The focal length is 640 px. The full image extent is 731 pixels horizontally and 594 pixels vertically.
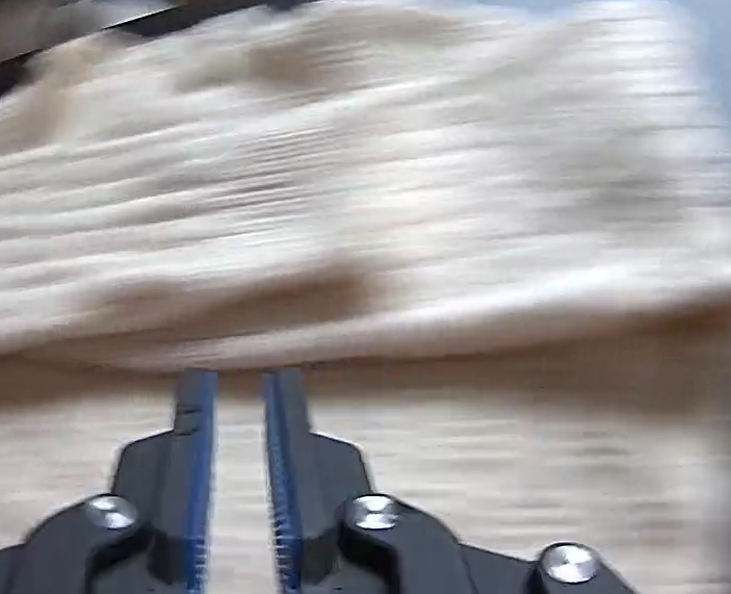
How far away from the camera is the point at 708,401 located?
0.153 metres

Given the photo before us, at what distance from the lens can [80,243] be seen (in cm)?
20.3

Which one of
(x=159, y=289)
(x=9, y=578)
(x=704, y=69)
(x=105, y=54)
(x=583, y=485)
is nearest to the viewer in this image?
(x=9, y=578)

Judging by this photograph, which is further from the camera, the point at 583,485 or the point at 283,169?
the point at 283,169

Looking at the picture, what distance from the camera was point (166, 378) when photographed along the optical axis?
18.6 centimetres

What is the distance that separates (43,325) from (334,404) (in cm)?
9.8

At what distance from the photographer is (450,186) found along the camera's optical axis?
0.621 feet

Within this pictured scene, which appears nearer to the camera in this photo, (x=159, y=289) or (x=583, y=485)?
(x=583, y=485)

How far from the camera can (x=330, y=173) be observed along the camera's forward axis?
0.196 meters

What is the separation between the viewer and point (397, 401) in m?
0.171

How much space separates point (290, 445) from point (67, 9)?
726 millimetres

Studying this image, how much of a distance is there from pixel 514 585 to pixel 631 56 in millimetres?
177

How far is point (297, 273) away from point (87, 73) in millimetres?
202

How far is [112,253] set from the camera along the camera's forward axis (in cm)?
19.6

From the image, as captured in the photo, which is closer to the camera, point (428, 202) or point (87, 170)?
point (428, 202)

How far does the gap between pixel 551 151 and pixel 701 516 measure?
0.114m

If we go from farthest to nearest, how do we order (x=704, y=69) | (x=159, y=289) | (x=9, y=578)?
(x=704, y=69)
(x=159, y=289)
(x=9, y=578)

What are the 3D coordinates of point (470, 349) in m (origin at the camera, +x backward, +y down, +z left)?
(-0.168, 0.014, -0.028)

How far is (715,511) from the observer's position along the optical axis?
0.138 m

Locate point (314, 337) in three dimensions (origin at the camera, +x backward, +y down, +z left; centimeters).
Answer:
(-17.2, 1.1, 1.4)

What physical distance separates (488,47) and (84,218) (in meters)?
0.165

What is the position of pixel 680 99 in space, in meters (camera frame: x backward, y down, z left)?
(-0.188, -0.060, -0.108)

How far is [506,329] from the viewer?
0.165m
